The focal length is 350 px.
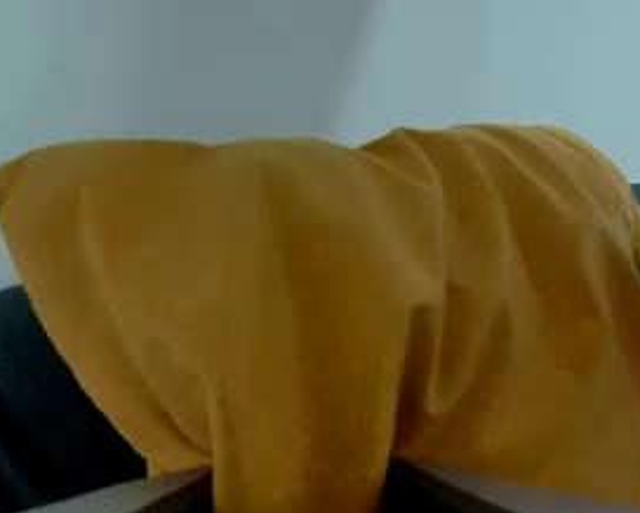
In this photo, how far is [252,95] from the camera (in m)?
0.263

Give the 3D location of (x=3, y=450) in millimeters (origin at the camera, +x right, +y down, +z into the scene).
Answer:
(-194, 116, 151)

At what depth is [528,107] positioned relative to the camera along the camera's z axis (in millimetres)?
450

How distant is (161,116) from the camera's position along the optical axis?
233mm

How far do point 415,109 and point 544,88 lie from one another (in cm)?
28.0

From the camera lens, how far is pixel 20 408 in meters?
0.167

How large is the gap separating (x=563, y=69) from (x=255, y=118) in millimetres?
521

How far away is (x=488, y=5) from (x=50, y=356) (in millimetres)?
549

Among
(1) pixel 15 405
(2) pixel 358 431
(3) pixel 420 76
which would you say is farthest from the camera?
(3) pixel 420 76

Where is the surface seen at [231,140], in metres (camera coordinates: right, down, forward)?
(-0.067, -0.091, 0.264)

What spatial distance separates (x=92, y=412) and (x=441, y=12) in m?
0.470

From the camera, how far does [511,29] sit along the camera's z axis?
39.5cm

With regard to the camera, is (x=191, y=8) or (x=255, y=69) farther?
(x=255, y=69)

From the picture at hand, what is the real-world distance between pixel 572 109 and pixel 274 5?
542 mm

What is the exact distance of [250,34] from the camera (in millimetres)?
249

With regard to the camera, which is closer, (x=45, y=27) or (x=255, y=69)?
(x=45, y=27)

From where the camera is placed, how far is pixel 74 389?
182 millimetres

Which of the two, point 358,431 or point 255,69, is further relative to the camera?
point 255,69

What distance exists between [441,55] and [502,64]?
4.64 inches

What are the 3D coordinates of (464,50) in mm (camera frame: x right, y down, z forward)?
(162, -233, 362)

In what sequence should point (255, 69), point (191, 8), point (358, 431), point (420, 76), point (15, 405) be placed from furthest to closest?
point (420, 76)
point (255, 69)
point (191, 8)
point (15, 405)
point (358, 431)

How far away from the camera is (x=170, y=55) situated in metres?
0.225

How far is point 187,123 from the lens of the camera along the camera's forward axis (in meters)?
0.244
